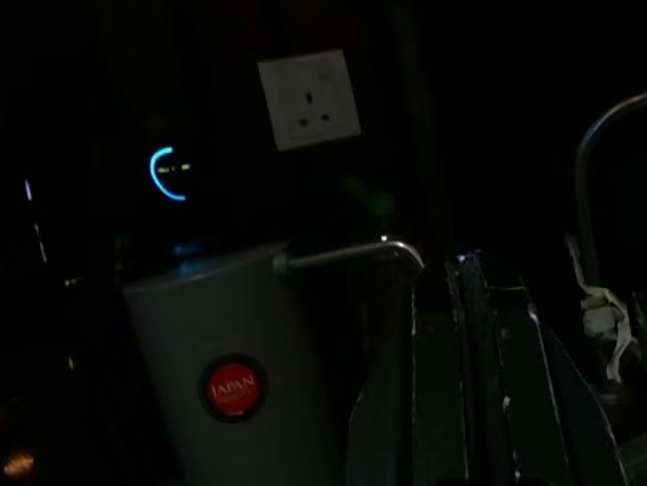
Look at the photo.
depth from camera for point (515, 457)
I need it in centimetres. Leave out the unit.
6.6
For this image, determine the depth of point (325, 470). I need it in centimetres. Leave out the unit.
50.1
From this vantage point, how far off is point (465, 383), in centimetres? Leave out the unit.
7.7
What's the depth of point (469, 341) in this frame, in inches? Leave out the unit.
3.3
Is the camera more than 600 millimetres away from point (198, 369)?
no
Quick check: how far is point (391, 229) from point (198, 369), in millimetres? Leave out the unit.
196
